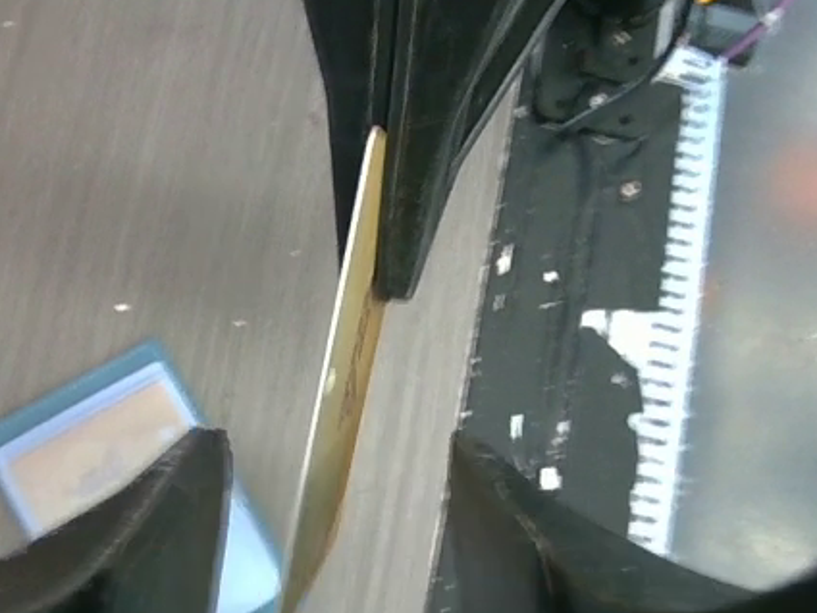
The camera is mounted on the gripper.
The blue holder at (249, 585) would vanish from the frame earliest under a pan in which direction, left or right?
right
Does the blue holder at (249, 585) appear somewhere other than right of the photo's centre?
yes
